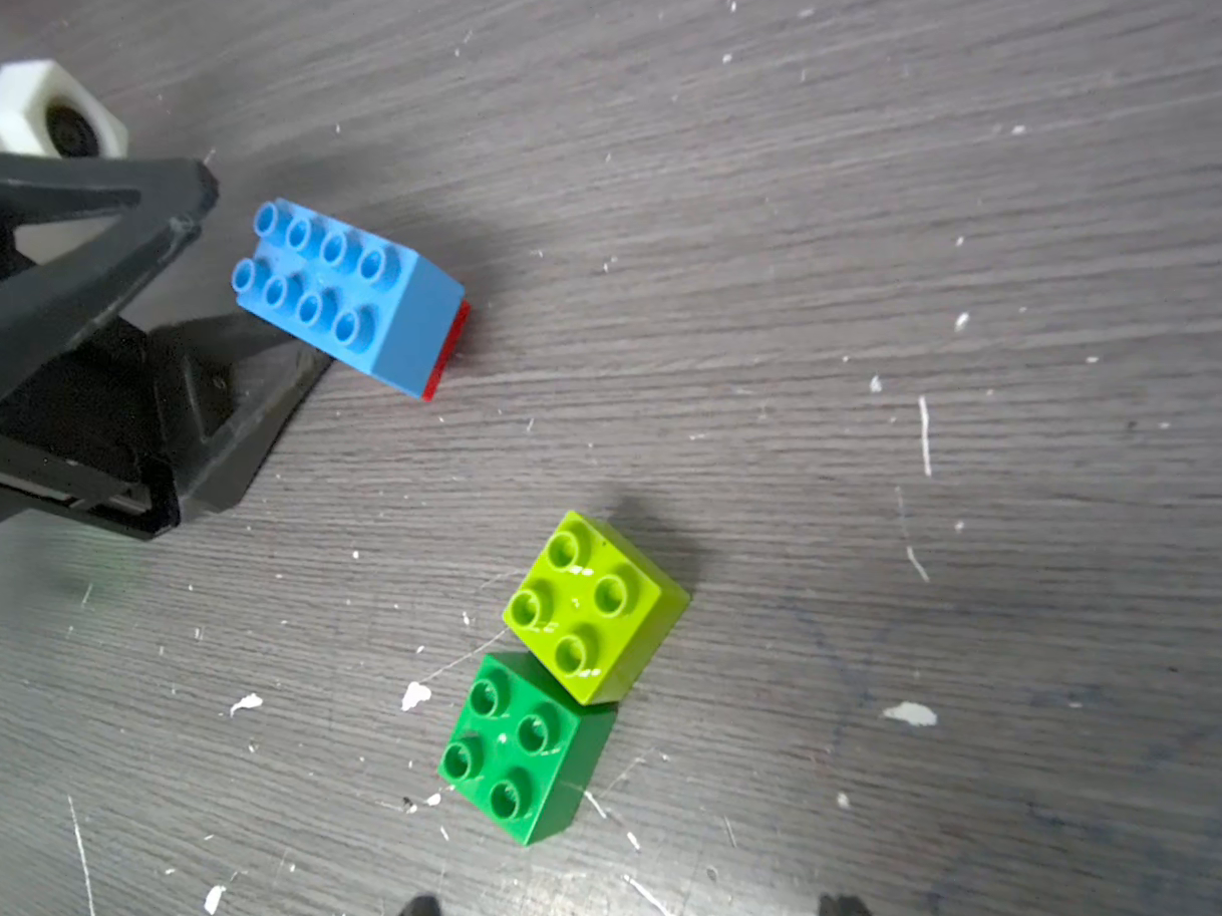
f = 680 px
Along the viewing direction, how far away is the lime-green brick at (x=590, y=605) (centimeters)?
Approximately 15.6cm
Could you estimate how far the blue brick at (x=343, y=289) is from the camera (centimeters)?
Approximately 18.1cm
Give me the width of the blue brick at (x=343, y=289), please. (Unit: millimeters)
Approximately 33mm
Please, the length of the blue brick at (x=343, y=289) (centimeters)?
Approximately 6.2cm
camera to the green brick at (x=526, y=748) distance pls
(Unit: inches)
Approximately 6.1in
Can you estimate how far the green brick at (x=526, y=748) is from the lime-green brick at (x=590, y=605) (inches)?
Approximately 1.3in
